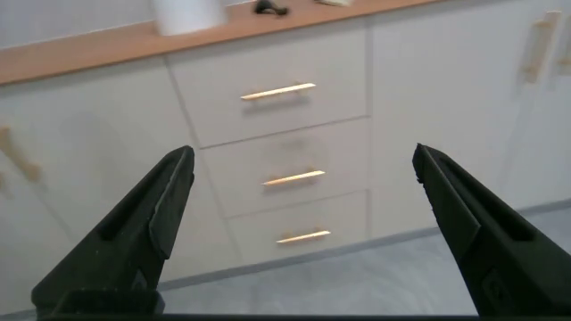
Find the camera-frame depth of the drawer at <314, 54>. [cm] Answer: 59.1 cm
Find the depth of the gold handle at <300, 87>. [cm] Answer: 61.1 cm
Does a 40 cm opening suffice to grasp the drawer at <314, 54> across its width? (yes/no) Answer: yes
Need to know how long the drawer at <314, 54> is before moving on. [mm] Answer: 388 mm
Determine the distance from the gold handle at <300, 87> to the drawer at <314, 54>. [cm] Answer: 7.1 cm
